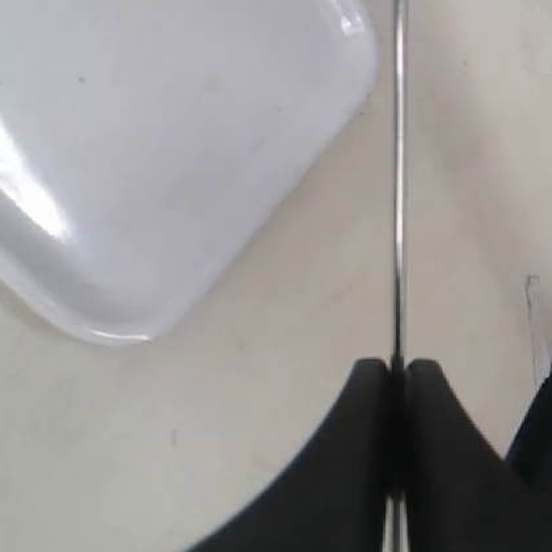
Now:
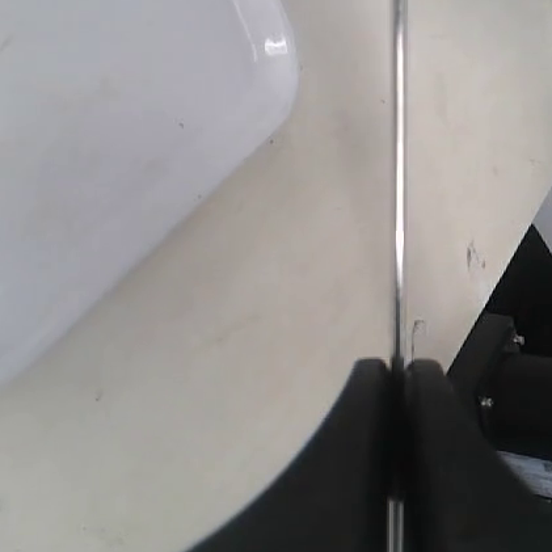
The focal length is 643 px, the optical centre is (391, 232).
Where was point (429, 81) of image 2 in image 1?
[514, 38]
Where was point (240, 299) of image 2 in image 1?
[347, 262]
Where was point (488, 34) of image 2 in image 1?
out of view
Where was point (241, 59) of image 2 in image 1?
[321, 42]
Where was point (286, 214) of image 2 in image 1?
[381, 181]
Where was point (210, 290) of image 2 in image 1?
[319, 255]
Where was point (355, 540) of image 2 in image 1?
on the gripper
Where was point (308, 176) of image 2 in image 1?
[399, 144]
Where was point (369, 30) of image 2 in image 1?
out of view
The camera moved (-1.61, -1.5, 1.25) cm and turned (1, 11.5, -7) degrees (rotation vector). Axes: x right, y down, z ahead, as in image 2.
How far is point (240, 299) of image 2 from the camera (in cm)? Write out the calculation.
Same point in image 1: (347, 262)
Lens distortion: small
Without the rotation = (347, 262) rotated by (-1, -11.5, 7) degrees = (210, 261)
Disparity in y = 261 - 299 = -38 px
Pixels from centre = 261 - 232 = 29 px
Depth = (focal length · move down - pixels from centre · move ahead) / disparity = (643 · (-1.5) - 29 · 1.25) / (-38) = (-964.5 - 36.25) / (-38) = -1000.75 / (-38) = 26.3 cm
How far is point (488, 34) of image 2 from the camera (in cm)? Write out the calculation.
Same point in image 1: out of view, so can't triangulate
Depth ≈ 51.7 cm
